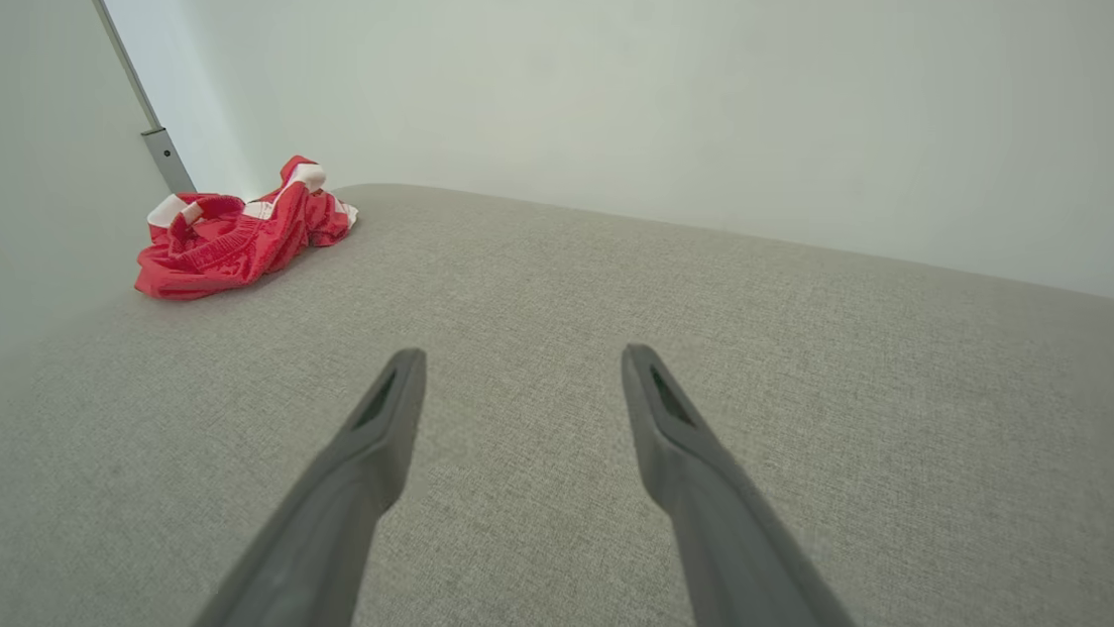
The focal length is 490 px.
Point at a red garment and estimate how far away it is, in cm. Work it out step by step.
Position in the image: (224, 238)
Edge pixels: (139, 262), (336, 200)
Apparent size = √((336 − 139)² + (262 − 200)²) = 207 px
True size ≈ 16.6 cm
Distance from the camera = focal length × true size ÷ apparent size = 490 × 16.6 ÷ 207 = 39.3 cm
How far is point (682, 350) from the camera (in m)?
0.263
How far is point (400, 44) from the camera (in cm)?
68.1
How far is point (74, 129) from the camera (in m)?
0.842
